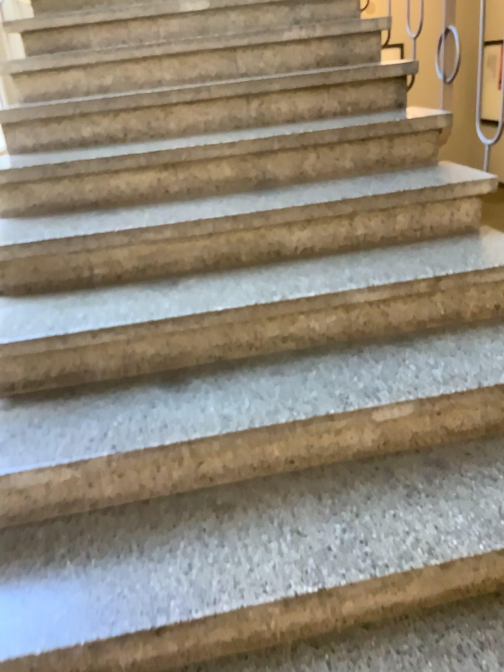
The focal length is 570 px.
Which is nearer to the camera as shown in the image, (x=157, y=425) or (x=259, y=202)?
(x=157, y=425)

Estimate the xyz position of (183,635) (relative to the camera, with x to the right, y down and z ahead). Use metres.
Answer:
(-0.13, 0.58, 1.07)

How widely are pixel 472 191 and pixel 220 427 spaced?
44.0 inches

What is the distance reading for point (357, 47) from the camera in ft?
7.54

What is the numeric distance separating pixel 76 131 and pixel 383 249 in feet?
3.98

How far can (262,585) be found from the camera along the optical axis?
1.05 meters

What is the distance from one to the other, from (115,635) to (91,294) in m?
0.94

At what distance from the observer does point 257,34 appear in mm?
2314

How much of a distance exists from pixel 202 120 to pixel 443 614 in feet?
5.76

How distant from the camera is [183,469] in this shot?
1300 millimetres

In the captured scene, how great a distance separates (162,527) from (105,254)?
826 millimetres

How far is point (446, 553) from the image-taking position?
3.56 feet

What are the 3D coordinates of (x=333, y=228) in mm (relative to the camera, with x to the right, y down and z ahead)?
(252, -306, 1729)

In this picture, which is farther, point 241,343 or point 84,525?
point 241,343

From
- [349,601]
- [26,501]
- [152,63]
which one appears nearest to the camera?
[349,601]

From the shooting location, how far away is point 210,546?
1.16 meters

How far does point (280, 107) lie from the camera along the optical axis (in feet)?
7.08

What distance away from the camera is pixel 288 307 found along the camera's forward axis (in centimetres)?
149

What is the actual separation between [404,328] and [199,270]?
2.07 ft

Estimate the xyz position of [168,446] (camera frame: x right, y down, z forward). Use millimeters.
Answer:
(-183, 260, 1254)

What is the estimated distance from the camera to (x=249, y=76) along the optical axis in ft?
7.49

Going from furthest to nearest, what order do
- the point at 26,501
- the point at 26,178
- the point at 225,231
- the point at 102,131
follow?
the point at 102,131, the point at 26,178, the point at 225,231, the point at 26,501

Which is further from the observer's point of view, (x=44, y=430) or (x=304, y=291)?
(x=304, y=291)
